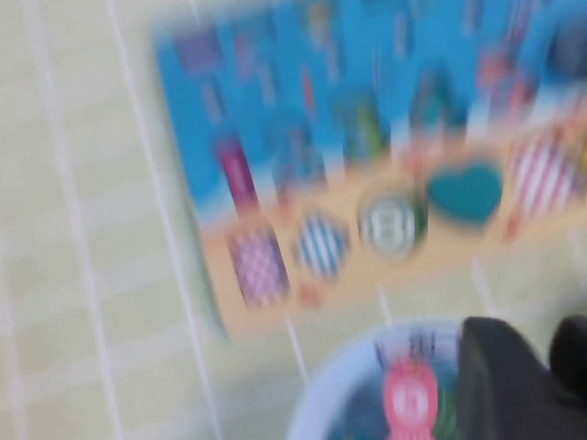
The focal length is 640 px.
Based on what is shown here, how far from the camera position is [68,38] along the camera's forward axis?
0.403m

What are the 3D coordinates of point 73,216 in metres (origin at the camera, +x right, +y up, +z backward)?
(-0.123, 0.002, -0.362)

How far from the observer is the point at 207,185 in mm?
351

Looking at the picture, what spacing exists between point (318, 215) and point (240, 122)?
0.072 metres

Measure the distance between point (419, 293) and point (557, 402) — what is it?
0.786ft

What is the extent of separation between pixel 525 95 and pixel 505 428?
0.983ft

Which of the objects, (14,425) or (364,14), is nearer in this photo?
(14,425)

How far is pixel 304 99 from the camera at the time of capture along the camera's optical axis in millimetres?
362

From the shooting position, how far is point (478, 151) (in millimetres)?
333

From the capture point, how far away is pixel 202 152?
358 mm

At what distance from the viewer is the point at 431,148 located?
34.0 cm

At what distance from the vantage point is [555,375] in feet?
0.356

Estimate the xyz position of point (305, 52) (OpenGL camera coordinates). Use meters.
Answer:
(0.007, 0.096, -0.371)

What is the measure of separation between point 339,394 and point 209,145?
0.155 metres

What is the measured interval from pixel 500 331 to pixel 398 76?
271 millimetres

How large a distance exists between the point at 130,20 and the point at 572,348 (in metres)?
0.357

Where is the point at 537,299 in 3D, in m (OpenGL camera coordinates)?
(0.117, -0.038, -0.311)

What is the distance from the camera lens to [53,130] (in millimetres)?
383

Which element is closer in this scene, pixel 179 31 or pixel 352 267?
pixel 352 267

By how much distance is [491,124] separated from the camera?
34.1 centimetres
